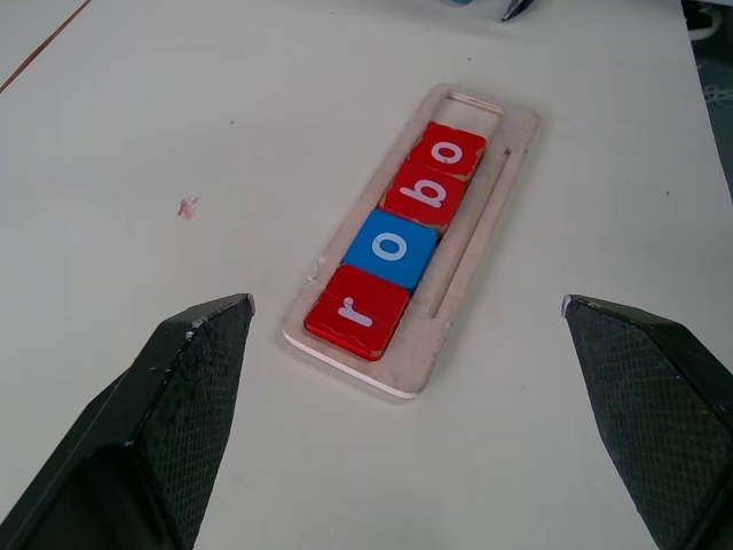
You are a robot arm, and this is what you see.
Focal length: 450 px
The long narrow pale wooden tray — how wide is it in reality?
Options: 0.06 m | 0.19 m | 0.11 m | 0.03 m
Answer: 0.06 m
